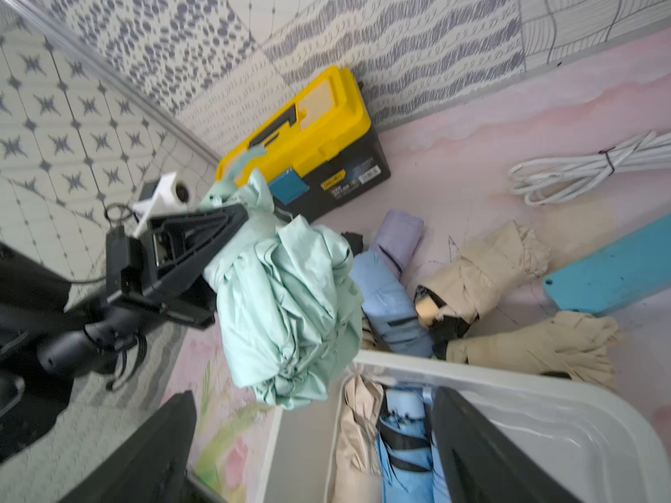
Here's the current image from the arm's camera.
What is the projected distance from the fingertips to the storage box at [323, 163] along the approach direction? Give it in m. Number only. 0.444
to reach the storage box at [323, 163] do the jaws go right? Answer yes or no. Yes.
